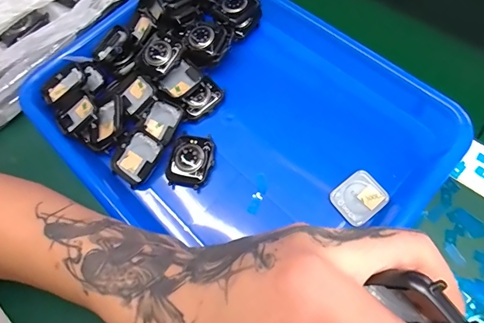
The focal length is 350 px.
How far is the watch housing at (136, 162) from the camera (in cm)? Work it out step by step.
Endpoints: (154, 139), (122, 178)
Physical size ≈ 4.3 cm
Size in the image = √((154 − 122)² + (178 − 139)²) = 50 px
Distance = focal length × physical size ÷ size in the image = 350 × 4.3 ÷ 50 = 30.1 cm
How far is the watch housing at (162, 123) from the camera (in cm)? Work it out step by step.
Endpoints: (170, 104), (153, 137)
Physical size ≈ 3.4 cm
Size in the image = √((170 − 153)² + (137 − 104)²) = 37 px
Distance = focal length × physical size ÷ size in the image = 350 × 3.4 ÷ 37 = 32.2 cm
